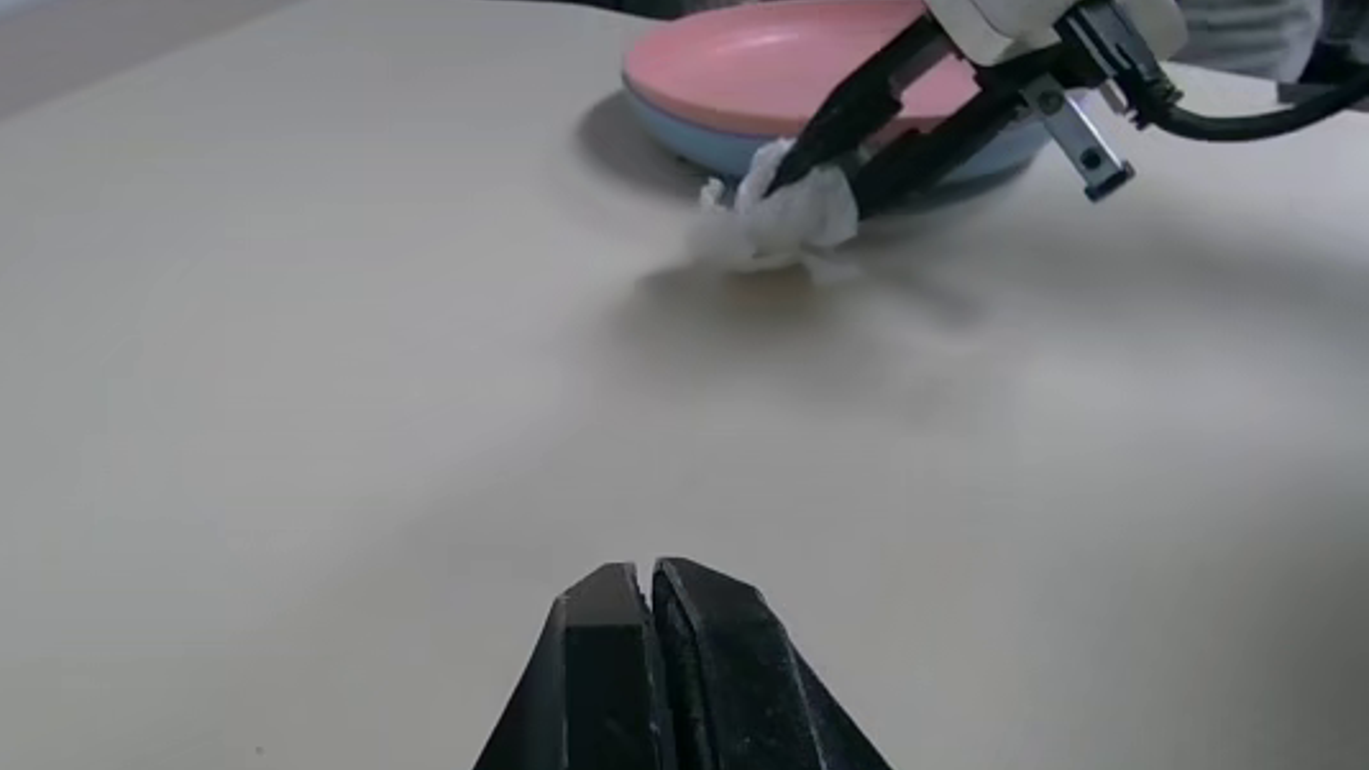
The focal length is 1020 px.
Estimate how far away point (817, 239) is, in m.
0.32
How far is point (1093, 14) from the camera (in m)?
0.23
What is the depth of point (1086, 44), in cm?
23.1
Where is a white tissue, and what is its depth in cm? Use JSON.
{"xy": [748, 231], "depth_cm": 32.6}
